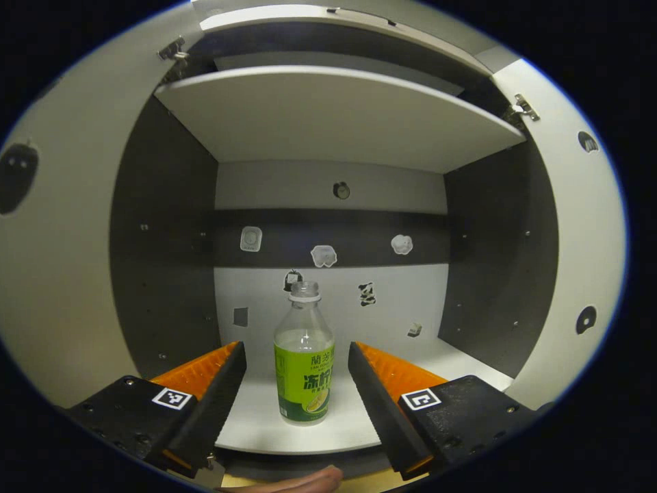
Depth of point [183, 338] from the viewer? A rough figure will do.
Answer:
20 cm
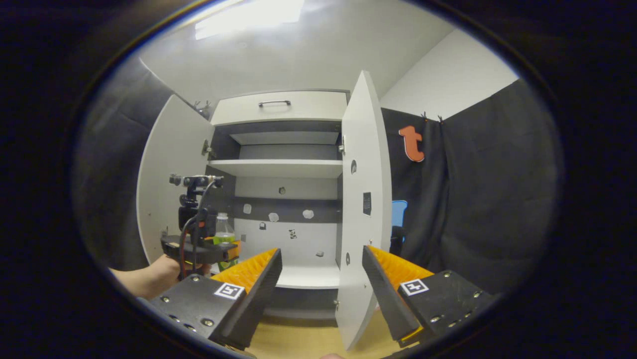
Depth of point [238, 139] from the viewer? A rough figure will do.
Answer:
67 cm
